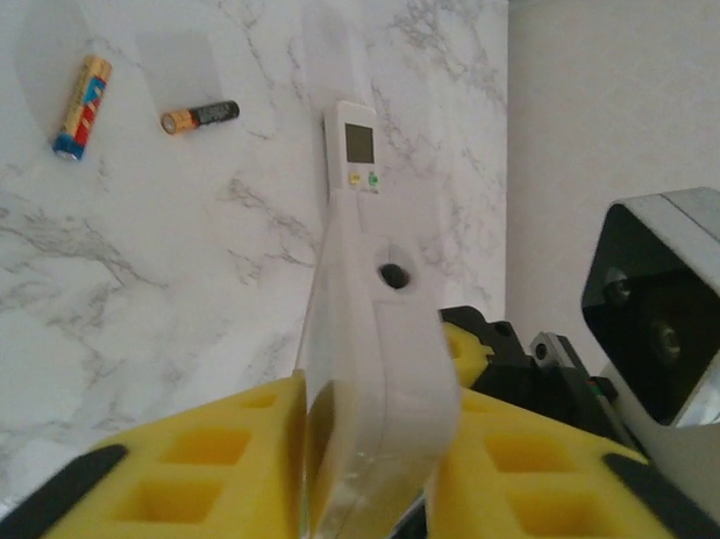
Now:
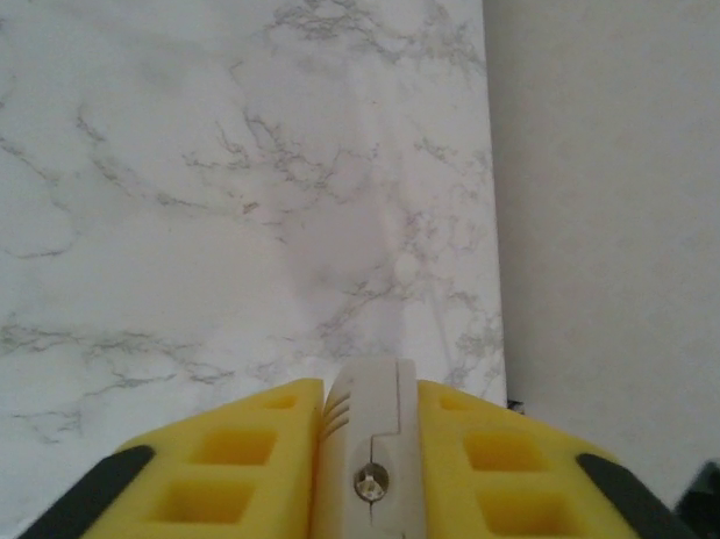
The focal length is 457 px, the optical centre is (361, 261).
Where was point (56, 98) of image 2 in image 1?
[280, 28]
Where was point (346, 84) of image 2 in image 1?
[427, 85]
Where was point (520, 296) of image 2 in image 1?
[518, 310]
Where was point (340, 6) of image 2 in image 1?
[429, 27]
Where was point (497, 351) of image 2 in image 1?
hidden
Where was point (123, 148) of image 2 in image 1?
[308, 78]
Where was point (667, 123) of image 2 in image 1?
[650, 169]
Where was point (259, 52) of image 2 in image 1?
[383, 42]
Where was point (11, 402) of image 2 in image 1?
[229, 239]
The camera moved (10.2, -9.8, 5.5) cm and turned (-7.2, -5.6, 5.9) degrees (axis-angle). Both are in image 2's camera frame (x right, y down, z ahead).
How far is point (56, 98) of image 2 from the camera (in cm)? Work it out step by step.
In image 1: (280, 28)
Lens distortion: small
With the camera's turn undone = (280, 28) rotated by (7.2, 5.6, -5.9) degrees = (293, -37)
Disparity in x = 293 - 56 = 237 px
Pixels from centre = 293 - 361 = -68 px
Depth = (focal length * move right - pixels from centre * move ahead) / disparity = (457 * 10.2 - (-68) * 5.5) / 237 = (4661.4 - (-374)) / 237 = 5035.4 / 237 = 21.2 cm
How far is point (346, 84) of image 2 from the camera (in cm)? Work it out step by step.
In image 1: (427, 85)
Lens distortion: small
With the camera's turn undone = (427, 85) rotated by (7.2, 5.6, -5.9) degrees = (456, 3)
Disparity in x = 456 - 346 = 110 px
Pixels from centre = 456 - 361 = 95 px
Depth = (focal length * move right - pixels from centre * move ahead) / disparity = (457 * 10.2 - 95 * 5.5) / 110 = (4661.4 - 522.5) / 110 = 4138.9 / 110 = 37.6 cm
